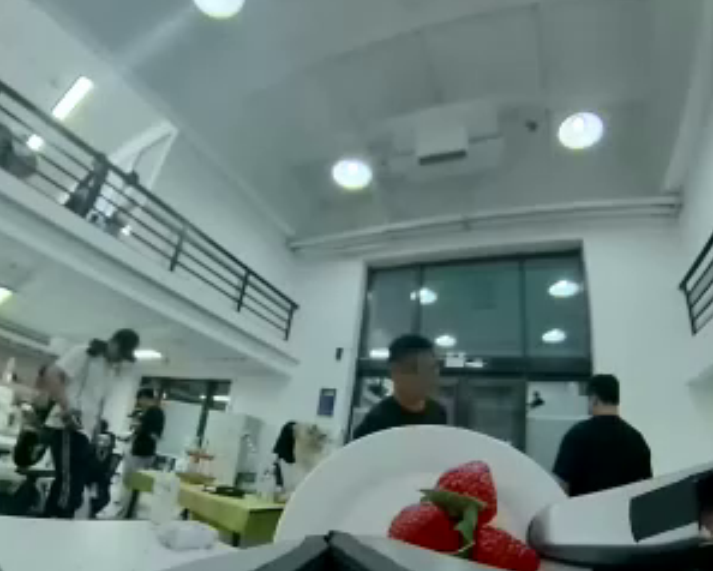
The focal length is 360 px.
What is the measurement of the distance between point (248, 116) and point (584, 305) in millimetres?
5651

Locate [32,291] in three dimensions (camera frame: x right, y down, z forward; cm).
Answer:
(-416.7, -10.2, 370.7)

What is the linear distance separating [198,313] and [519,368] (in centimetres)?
444.5

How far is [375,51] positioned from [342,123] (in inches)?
47.15

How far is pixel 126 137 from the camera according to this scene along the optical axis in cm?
544.1

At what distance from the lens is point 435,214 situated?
6318 mm

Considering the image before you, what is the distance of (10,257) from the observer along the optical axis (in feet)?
10.448

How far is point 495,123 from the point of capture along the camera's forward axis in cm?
453.2

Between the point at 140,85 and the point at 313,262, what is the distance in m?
4.096

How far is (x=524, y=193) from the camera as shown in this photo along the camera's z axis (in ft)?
18.290

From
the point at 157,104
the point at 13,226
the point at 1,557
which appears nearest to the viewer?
the point at 1,557

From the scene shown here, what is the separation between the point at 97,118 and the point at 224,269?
11.444ft

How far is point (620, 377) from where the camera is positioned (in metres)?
4.107

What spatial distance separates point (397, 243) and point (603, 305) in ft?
10.787

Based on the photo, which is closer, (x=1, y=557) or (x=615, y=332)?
(x=1, y=557)

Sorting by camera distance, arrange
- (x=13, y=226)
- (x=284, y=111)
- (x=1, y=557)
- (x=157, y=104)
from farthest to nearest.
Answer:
1. (x=284, y=111)
2. (x=157, y=104)
3. (x=13, y=226)
4. (x=1, y=557)

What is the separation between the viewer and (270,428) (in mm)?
5580

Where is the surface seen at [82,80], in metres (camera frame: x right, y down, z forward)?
(-3.975, -3.323, 4.434)

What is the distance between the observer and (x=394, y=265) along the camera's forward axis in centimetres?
649.5

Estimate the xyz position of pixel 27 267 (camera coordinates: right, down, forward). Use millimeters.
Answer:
(-3702, -372, 3244)

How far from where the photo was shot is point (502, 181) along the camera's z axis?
18.132 feet

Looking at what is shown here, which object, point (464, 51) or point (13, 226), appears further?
point (464, 51)
